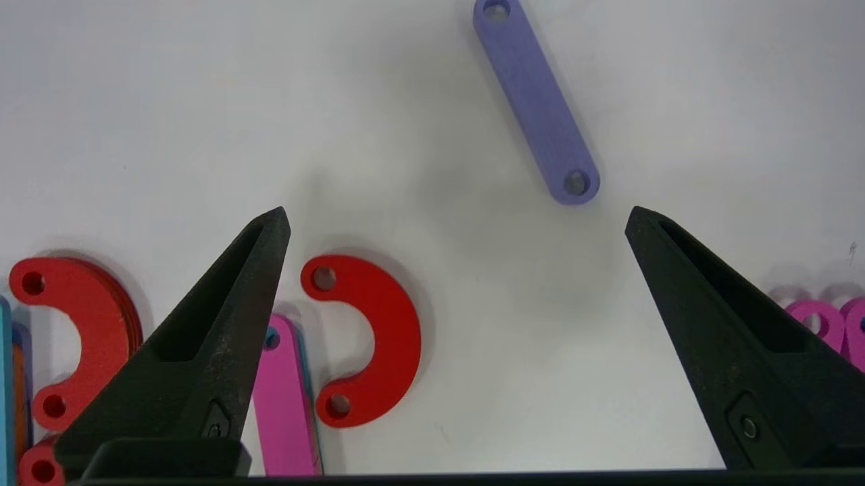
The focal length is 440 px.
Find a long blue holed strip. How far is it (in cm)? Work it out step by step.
Position in the image: (557, 144)
Edge pixels: (513, 110), (559, 88)
Apparent span = sqrt((559 - 513)^2 + (110 - 88)^2) = 51 px
Physical span: about 1.9 cm
Distance = focal length * physical span / apparent span = 440 * 1.9 / 51 = 16.4 cm
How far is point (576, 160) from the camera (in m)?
0.163
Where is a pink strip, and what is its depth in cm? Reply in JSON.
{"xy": [284, 409], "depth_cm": 16.8}
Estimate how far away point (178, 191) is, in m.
0.178
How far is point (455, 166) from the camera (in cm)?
17.2
